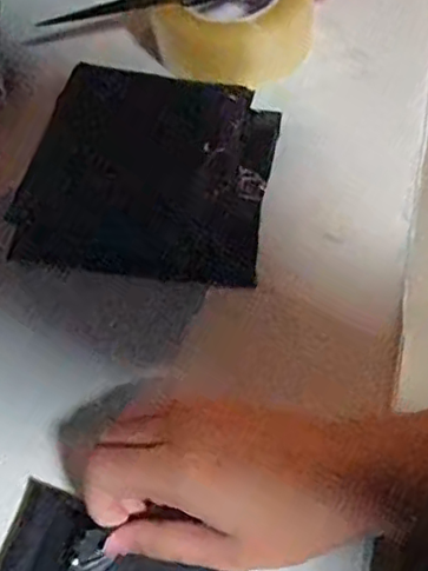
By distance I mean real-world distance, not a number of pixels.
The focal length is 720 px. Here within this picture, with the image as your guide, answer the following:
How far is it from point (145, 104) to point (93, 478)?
26.5 cm

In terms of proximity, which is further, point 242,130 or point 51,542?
point 242,130

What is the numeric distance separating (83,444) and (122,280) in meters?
0.11

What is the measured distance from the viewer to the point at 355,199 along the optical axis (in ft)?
1.59

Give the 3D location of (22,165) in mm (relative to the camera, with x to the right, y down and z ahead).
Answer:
(-134, -84, 508)

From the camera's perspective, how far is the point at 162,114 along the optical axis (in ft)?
1.63

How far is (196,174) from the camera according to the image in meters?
0.49

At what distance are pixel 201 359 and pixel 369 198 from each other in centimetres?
16.4

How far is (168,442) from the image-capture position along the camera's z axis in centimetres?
34.8

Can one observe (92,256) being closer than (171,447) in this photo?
No

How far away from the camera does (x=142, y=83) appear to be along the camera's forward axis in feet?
1.65

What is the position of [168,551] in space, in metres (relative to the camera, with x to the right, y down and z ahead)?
(-0.022, 0.129, 0.347)

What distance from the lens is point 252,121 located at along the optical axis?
0.51 metres

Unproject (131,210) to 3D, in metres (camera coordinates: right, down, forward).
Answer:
(-0.055, -0.051, 0.485)

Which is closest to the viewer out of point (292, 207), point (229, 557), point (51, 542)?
point (229, 557)

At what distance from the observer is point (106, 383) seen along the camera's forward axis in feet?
1.41

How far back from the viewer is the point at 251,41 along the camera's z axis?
0.53m

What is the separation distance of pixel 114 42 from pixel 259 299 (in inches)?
10.40

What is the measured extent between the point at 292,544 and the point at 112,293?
0.655ft

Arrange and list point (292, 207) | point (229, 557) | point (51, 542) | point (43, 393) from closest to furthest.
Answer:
point (229, 557), point (51, 542), point (43, 393), point (292, 207)

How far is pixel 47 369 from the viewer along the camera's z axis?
444 mm

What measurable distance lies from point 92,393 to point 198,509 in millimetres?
121

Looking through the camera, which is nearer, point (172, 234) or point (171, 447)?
point (171, 447)
